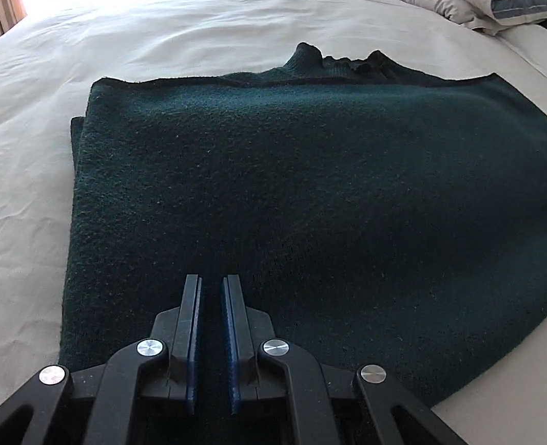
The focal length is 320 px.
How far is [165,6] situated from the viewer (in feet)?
1.643

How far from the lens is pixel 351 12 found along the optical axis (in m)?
0.524

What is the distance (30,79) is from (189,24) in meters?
0.245

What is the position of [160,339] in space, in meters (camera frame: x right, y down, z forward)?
(-0.031, 0.034, 0.082)

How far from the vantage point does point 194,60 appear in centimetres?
29.3

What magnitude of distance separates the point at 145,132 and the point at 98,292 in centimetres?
9.5

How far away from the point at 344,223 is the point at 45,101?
0.282 metres

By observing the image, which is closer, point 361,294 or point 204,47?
point 361,294

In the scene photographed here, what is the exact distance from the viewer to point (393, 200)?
0.146 metres

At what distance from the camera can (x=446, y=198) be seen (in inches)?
6.01

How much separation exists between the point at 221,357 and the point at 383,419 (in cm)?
6.2

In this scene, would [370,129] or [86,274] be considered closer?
[86,274]

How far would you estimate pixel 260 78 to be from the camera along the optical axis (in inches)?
9.54

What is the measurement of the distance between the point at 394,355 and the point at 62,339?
0.413ft

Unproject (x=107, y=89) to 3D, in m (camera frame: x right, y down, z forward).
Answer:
(-0.114, -0.094, 0.187)

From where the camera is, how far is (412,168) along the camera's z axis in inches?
6.44

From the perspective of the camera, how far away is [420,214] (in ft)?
0.473

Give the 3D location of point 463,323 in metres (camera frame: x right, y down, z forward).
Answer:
(0.087, 0.045, 0.118)

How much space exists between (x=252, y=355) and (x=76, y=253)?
0.085 metres

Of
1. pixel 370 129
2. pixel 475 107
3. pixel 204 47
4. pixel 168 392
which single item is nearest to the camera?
pixel 168 392

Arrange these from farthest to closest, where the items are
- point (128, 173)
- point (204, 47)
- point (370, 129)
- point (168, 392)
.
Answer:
1. point (204, 47)
2. point (370, 129)
3. point (128, 173)
4. point (168, 392)

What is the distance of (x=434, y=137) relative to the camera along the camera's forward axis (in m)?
0.188

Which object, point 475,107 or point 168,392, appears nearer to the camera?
point 168,392
